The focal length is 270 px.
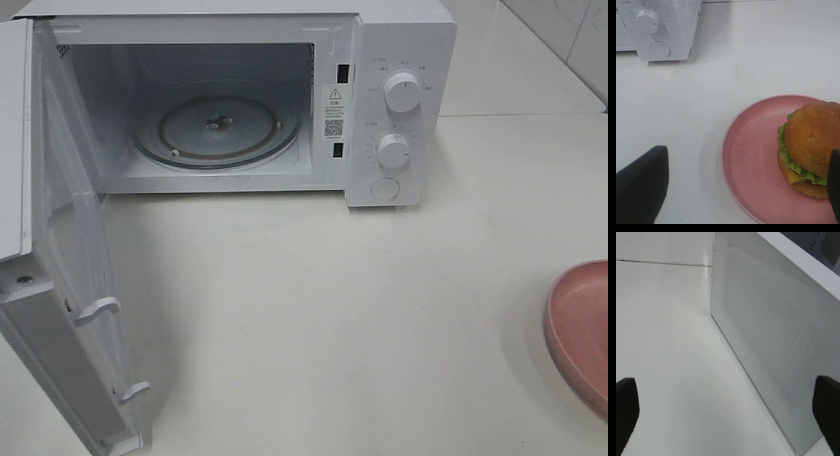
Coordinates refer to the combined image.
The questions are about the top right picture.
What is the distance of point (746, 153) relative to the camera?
384 mm

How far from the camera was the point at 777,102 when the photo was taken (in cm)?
42.0

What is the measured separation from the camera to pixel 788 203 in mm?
334

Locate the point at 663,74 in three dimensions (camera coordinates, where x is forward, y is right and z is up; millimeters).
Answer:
(532, -126, 73)

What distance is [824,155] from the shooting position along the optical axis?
283 millimetres

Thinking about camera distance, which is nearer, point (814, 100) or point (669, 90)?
point (814, 100)

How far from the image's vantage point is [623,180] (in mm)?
87

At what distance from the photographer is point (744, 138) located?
15.72 inches

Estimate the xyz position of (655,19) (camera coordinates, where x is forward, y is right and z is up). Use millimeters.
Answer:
(448, -120, 153)

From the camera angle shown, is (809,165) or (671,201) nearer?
(809,165)

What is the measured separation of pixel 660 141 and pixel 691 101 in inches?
3.45

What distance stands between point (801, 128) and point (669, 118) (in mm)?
236

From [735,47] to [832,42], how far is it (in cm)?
20.4

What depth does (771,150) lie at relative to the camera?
15.15 inches

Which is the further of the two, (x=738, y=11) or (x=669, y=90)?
(x=738, y=11)

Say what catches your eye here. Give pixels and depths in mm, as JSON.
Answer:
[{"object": "burger", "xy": [823, 135], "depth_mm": 287}, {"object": "pink plate", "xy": [751, 155], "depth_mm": 383}]

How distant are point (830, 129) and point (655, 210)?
0.748ft

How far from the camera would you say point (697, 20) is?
603 mm
